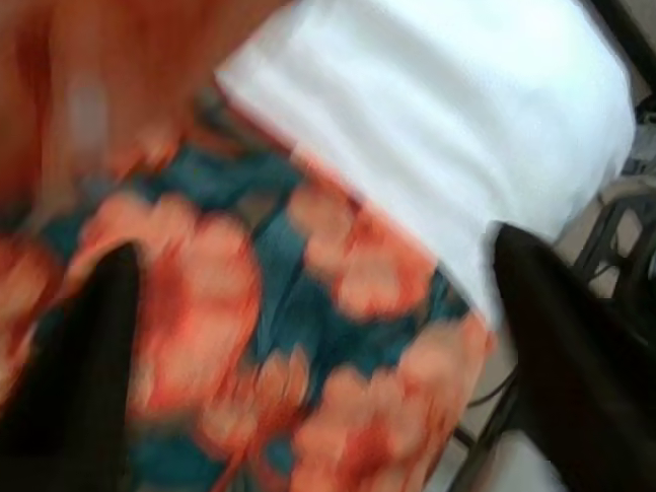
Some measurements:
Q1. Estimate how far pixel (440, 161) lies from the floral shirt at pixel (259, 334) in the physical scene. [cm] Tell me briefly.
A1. Best guess: 15.1 centimeters.

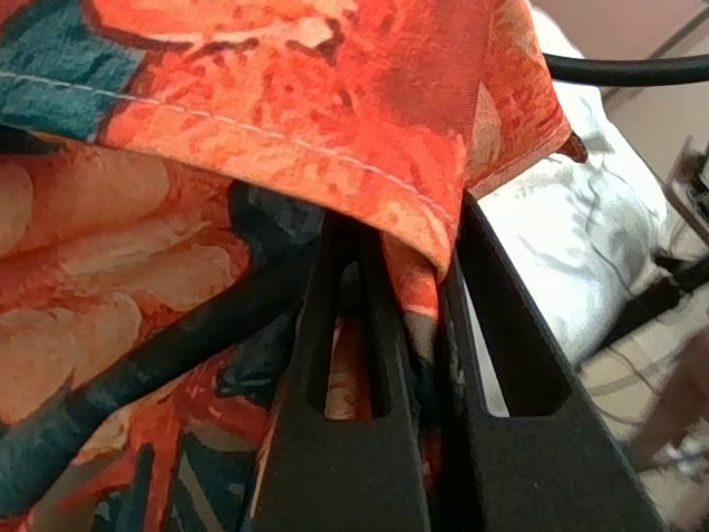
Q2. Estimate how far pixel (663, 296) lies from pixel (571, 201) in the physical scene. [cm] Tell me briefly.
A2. Best guess: 24.1 centimeters.

